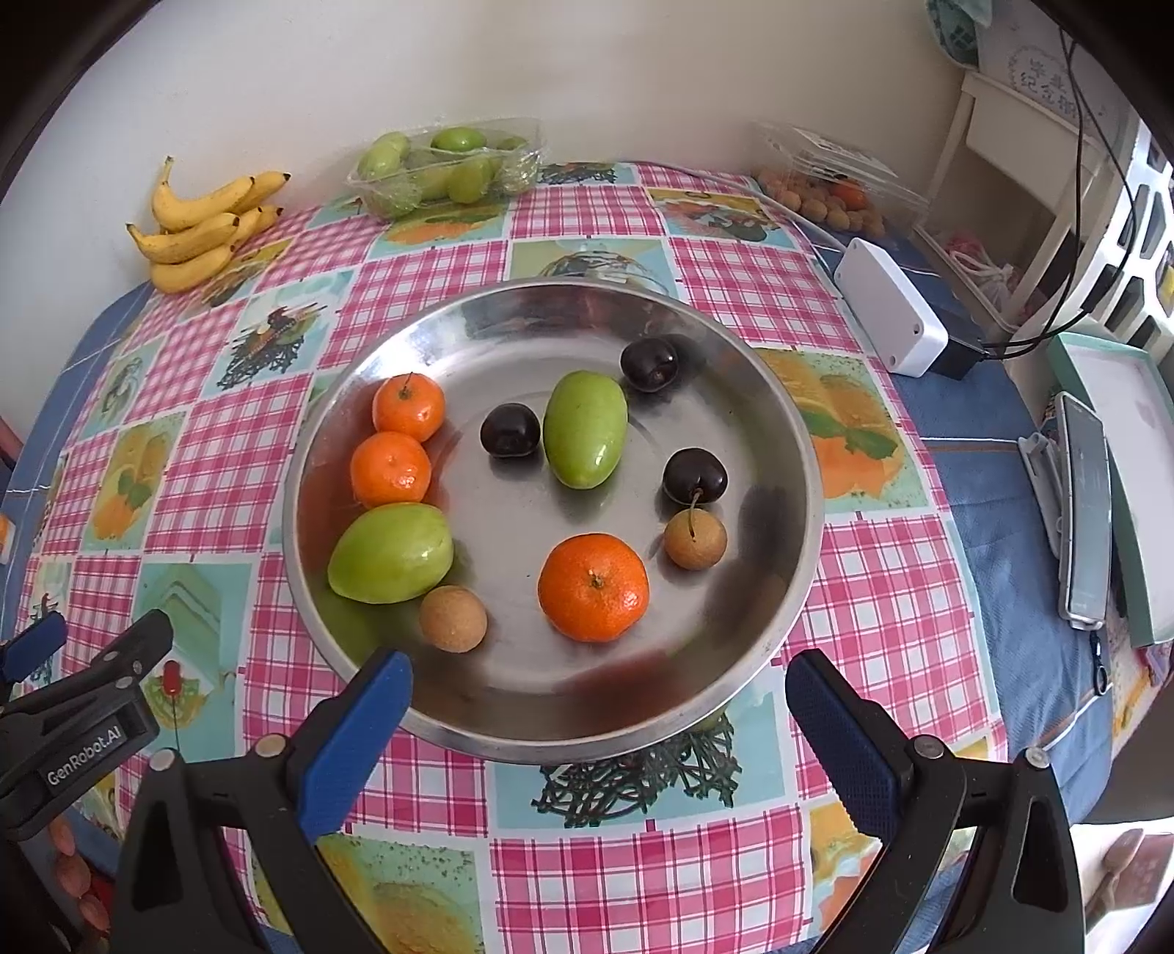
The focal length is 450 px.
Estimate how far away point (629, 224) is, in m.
0.31
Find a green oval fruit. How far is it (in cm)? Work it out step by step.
Pixel: (585, 425)
Edge pixels: (544, 424), (625, 436)
Apparent size = sqrt((625 - 544)^2 + (436 - 424)^2) = 82 px
Physical size ≈ 3.5 cm
Depth = focal length * physical size / apparent size = 450 * 3.5 / 82 = 19.2 cm
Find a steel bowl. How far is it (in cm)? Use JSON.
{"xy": [536, 697], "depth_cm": 16.1}
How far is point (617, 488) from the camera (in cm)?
20.5
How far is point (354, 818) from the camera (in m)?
0.13
